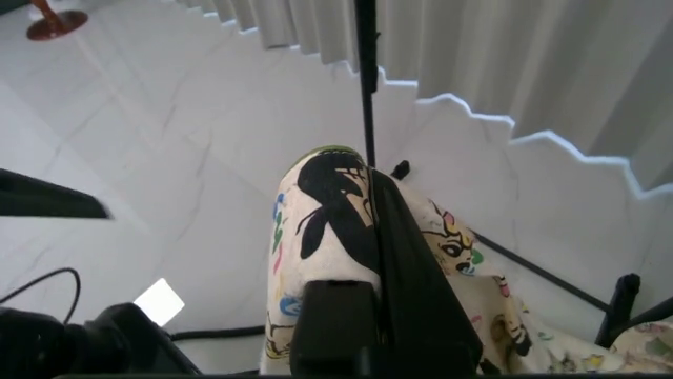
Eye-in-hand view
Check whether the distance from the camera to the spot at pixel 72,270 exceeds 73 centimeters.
yes
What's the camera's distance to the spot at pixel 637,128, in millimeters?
Somewhere near 1023 millimeters.
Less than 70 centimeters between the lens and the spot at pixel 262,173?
no
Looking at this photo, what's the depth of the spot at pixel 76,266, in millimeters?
Approximately 1129 millimeters.
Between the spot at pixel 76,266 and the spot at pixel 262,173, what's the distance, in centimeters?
Somewhere around 70.3 centimeters.
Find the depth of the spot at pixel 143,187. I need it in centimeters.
Maybe 133.3 centimeters.
